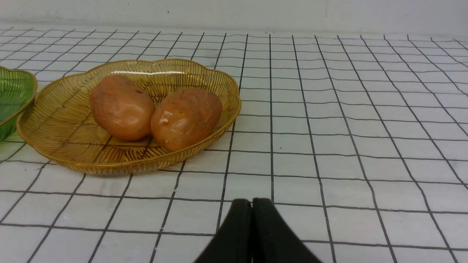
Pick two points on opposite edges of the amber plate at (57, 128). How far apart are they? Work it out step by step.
Actual size: about 24.0 cm
Opposite edges: (17, 120), (239, 112)
Size in pixels = sqrt((239 - 17)^2 + (120 - 112)^2) = 222 px
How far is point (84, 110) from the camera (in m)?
0.443
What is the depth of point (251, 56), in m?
0.623
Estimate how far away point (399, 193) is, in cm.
32.8
